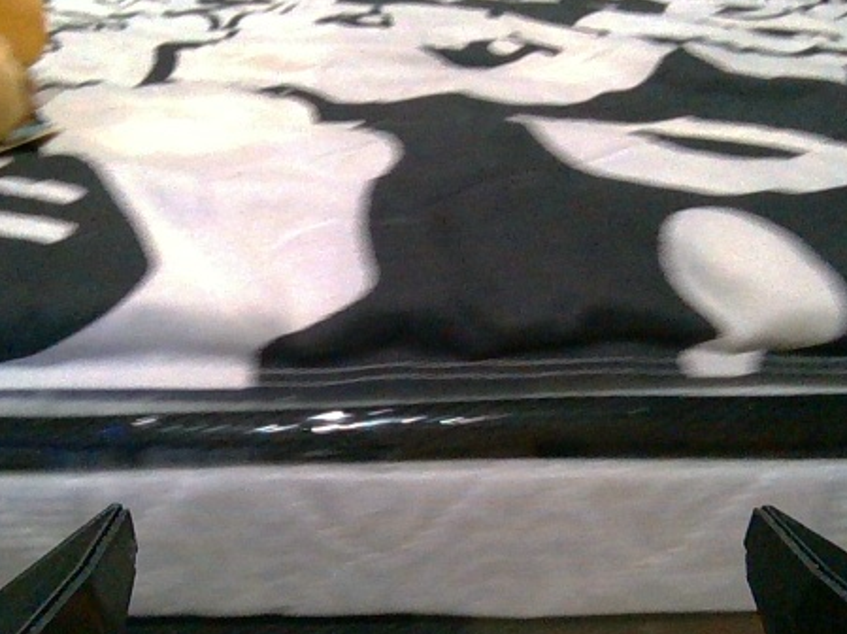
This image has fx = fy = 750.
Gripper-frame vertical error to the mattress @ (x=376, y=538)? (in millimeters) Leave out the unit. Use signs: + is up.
-60
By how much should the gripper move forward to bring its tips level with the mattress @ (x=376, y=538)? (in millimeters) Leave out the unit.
64
